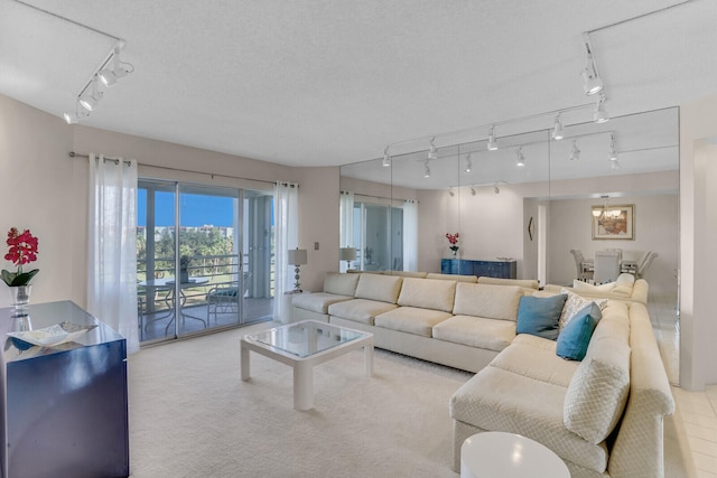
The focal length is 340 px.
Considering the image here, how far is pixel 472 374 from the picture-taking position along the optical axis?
11.3 ft

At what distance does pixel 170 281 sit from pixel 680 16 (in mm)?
5370

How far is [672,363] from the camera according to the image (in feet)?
10.5

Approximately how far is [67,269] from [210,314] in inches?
77.6

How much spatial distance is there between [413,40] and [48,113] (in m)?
3.64

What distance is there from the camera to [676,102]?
119 inches

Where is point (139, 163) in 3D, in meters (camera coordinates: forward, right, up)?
(4.13, -2.65, 0.91)

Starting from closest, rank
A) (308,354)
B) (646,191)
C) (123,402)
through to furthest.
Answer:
(123,402)
(308,354)
(646,191)

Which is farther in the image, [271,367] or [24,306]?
[271,367]

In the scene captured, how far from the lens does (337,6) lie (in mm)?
1703

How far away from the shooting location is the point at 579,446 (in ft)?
5.46

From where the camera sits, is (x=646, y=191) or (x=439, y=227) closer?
(x=646, y=191)

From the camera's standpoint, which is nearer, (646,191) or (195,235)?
(646,191)

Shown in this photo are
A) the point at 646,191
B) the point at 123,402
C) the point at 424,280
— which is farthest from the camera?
the point at 424,280

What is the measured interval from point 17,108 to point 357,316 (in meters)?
3.91

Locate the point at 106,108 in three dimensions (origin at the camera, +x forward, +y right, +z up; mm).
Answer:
(3172, -2336, 1218)

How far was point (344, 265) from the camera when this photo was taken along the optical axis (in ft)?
19.4

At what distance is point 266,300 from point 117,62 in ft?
14.2

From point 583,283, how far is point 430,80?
2701 mm

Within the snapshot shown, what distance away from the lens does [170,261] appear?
460 cm

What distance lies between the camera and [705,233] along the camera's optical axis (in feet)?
10.0

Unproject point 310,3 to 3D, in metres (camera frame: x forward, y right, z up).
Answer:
(1.69, -0.24, 1.17)

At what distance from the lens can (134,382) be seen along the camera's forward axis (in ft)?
10.7
